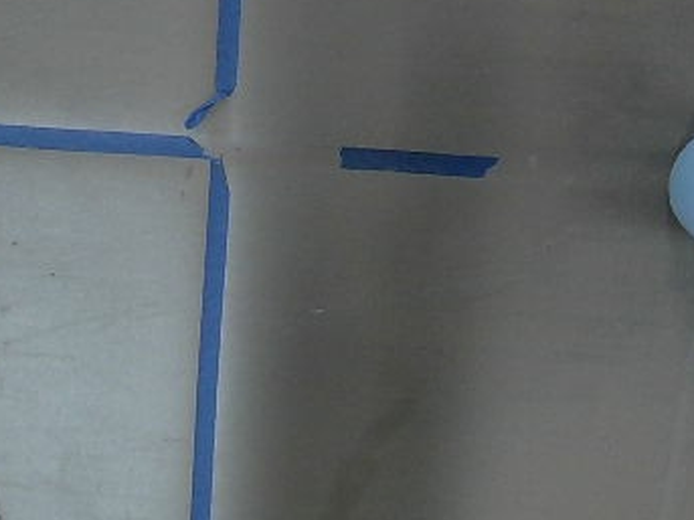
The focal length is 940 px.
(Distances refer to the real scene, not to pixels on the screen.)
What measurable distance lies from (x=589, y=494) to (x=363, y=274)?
0.536 feet

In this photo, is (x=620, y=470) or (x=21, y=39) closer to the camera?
(x=21, y=39)

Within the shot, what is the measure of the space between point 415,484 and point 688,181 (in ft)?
0.63

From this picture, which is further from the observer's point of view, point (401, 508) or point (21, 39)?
point (401, 508)

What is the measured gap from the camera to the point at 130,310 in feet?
1.47

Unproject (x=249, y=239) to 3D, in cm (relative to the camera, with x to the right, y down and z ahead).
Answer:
(-4.7, -1.0, 44.8)

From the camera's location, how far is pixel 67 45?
1.407 feet

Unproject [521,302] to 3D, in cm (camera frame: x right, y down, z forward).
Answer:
(8.4, 2.1, 46.4)

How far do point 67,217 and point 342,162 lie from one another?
0.437 ft

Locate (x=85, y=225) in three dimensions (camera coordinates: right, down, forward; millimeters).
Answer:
(-124, -17, 440)

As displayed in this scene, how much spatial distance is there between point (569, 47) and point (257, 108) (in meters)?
0.15

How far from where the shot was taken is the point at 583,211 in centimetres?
46.0

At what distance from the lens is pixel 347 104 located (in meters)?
0.44

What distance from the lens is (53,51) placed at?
0.43m

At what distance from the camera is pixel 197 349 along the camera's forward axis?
453 millimetres

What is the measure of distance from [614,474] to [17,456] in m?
0.30

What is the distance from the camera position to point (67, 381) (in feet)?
1.47

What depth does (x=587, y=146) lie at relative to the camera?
1.498 feet

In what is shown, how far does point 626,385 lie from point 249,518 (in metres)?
0.20

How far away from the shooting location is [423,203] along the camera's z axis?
45.3cm

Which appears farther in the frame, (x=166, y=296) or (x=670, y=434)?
(x=670, y=434)
